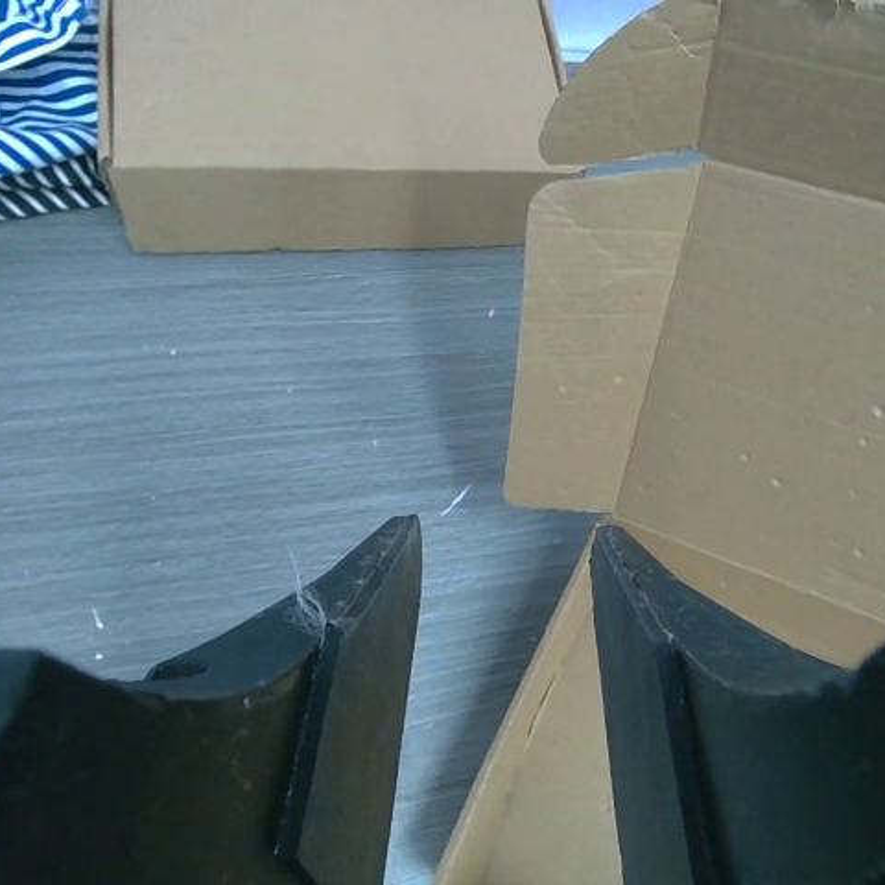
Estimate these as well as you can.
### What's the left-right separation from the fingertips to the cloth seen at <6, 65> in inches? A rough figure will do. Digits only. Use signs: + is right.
-10

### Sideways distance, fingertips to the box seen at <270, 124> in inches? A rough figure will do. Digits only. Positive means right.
-5

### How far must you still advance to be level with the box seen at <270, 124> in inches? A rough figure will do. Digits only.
12

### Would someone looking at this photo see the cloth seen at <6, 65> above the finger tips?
yes

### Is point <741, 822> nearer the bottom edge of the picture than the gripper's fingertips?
yes

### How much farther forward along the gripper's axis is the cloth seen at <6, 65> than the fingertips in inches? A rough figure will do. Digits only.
11

